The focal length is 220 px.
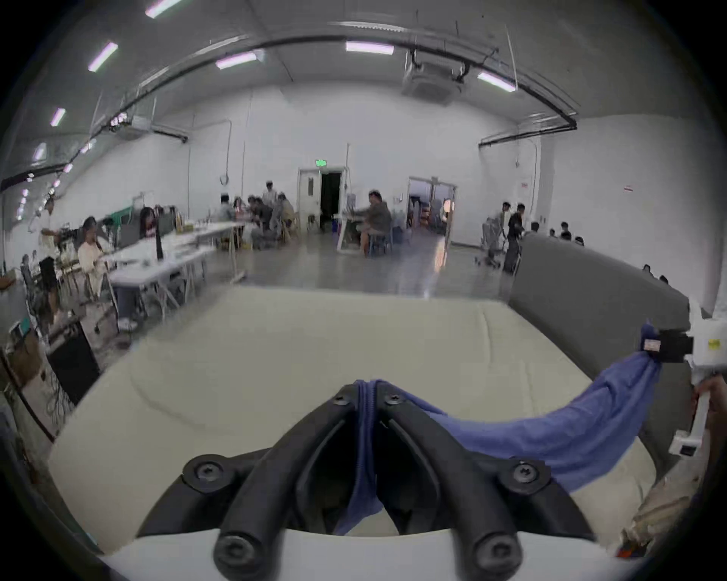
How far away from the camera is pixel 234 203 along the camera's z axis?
5.096 metres

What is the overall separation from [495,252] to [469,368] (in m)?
4.887

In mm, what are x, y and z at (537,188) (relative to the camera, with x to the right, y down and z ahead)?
(5681, -3367, 5035)

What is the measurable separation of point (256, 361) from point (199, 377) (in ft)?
0.683

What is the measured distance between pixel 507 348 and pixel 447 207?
7.072m

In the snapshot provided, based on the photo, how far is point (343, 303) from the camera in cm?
112.8

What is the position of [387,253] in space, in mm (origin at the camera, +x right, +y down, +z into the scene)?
(535, -840, 4757)

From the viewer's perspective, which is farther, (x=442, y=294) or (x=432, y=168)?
(x=432, y=168)

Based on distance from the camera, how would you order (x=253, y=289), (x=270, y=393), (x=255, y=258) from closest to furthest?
(x=270, y=393) < (x=253, y=289) < (x=255, y=258)

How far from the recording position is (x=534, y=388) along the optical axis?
0.566 m

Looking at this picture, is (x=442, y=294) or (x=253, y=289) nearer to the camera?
(x=253, y=289)

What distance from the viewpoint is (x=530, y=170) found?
17.016 feet

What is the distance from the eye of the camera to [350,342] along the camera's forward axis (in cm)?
81.2

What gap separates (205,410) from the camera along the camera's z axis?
0.425m

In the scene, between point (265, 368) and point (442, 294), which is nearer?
point (265, 368)

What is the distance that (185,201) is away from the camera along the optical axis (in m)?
5.715

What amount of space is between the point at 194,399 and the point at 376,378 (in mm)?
567

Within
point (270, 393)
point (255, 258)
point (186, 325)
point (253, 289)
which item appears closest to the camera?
point (270, 393)

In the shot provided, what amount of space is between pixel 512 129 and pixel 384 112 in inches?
181.51

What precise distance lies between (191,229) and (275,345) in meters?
2.189

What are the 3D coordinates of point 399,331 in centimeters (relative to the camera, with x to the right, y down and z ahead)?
(15.3, 17.5, 90.6)

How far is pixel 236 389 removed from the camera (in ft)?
1.724

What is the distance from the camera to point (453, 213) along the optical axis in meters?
6.605
